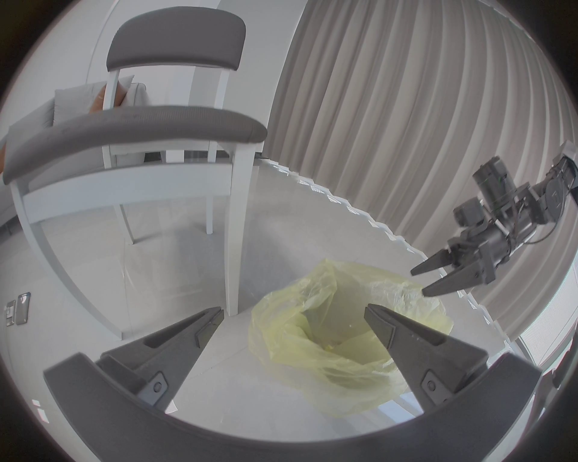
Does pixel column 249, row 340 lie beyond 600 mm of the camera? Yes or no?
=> No.
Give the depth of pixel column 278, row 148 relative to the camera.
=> 1796 mm.
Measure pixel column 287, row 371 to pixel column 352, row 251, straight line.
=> 653 mm.
